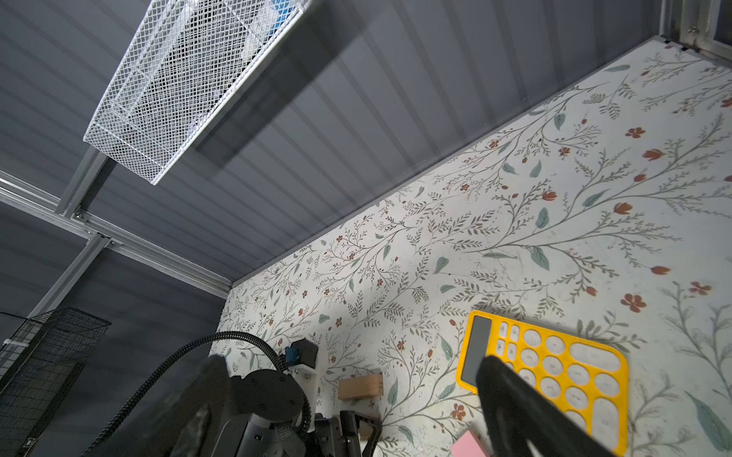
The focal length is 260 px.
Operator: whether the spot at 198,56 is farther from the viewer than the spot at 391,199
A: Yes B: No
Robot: B: No
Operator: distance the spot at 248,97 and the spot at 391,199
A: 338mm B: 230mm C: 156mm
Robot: A: 338mm
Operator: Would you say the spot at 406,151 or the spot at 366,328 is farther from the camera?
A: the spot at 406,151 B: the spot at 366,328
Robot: A: the spot at 406,151
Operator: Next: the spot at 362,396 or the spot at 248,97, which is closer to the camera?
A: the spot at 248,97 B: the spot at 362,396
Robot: B: the spot at 362,396
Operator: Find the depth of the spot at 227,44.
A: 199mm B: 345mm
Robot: B: 345mm
